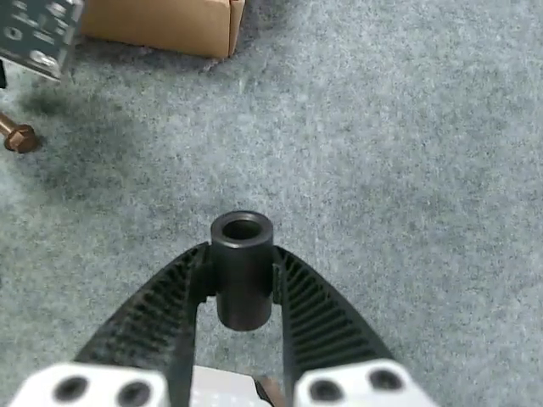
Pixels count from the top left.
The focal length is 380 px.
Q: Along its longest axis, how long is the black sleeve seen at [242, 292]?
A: approximately 4.2 cm
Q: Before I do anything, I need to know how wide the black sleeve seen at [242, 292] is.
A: approximately 1.8 cm
